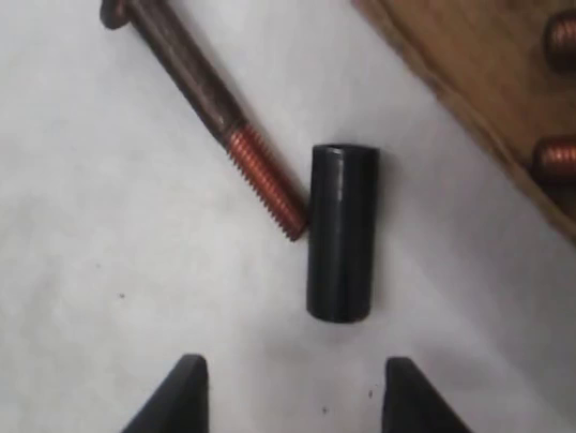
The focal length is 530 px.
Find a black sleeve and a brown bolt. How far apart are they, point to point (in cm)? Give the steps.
Black sleeve: at (343, 229), depth: about 12.5 cm
Brown bolt: at (209, 107), depth: about 13.2 cm
Gap across the image: about 4.5 cm
Depth gap = 13.2 - 12.5 = 0.7 cm
Total distance = sqrt(gap across the image^2 + depth gap^2) = sqrt(4.5^2 + 0.7^2) = 4.6 cm
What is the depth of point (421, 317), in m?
0.14
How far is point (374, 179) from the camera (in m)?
0.13
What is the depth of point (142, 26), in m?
0.13
